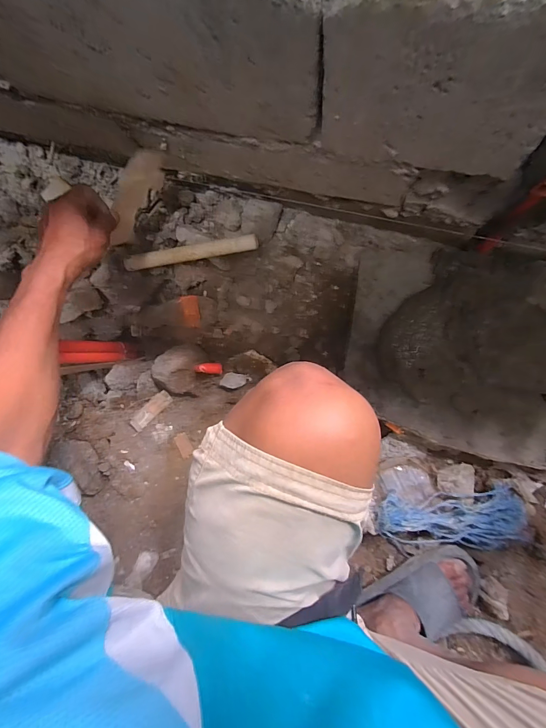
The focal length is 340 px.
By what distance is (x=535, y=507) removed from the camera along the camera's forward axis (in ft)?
2.058

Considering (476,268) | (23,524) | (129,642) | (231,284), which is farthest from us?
(231,284)

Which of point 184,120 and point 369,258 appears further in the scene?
point 369,258

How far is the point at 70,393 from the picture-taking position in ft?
2.341

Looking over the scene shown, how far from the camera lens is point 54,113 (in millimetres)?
517

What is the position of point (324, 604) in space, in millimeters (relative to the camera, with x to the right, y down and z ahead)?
(53, 248, 355)

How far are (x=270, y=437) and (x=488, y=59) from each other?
13.06 inches

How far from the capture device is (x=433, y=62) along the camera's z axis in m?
0.274

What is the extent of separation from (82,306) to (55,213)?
250mm

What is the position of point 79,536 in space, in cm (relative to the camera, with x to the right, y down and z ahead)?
(-14.3, 12.8, 25.5)

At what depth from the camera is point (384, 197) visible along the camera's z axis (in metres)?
0.512

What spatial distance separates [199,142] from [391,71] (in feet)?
0.955

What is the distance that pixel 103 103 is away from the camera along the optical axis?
42.9cm

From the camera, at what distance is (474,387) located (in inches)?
23.22

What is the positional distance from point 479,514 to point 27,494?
66.3 cm

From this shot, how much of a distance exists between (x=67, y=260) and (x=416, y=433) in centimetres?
60.8

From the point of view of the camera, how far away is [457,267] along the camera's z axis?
0.615 m

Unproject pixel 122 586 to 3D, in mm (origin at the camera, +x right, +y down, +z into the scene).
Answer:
(-295, 436, 673)

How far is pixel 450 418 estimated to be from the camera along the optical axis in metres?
0.608

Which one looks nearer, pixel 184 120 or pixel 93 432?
pixel 184 120

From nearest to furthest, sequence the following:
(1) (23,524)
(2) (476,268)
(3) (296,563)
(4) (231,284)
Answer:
1. (1) (23,524)
2. (3) (296,563)
3. (2) (476,268)
4. (4) (231,284)

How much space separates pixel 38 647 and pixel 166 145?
0.575 metres

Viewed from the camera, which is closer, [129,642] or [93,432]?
[129,642]
